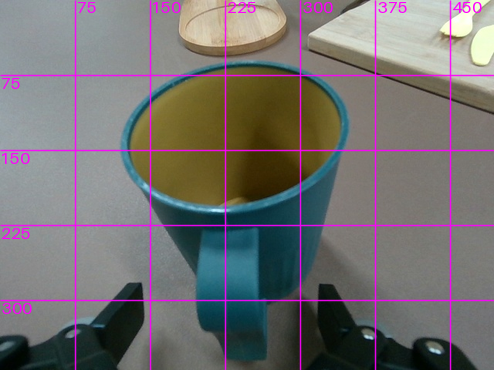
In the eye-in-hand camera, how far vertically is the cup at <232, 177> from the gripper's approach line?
6.7 centimetres up relative to the gripper axis.
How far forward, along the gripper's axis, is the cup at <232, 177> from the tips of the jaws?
Something like 2.6 centimetres.
